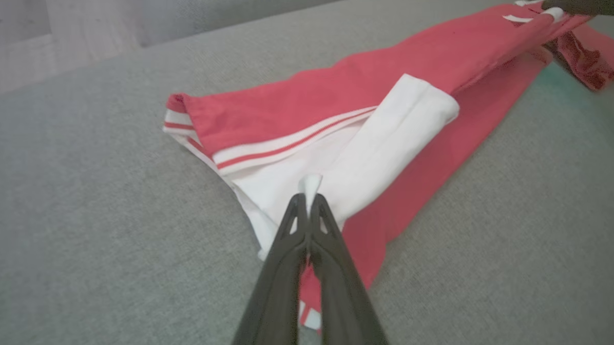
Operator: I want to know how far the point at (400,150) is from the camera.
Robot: 140 mm
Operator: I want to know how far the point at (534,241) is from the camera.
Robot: 187 mm
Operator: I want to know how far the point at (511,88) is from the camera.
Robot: 261 mm
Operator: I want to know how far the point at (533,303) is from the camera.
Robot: 166 mm
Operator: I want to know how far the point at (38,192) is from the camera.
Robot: 155 mm
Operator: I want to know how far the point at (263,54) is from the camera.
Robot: 254 mm
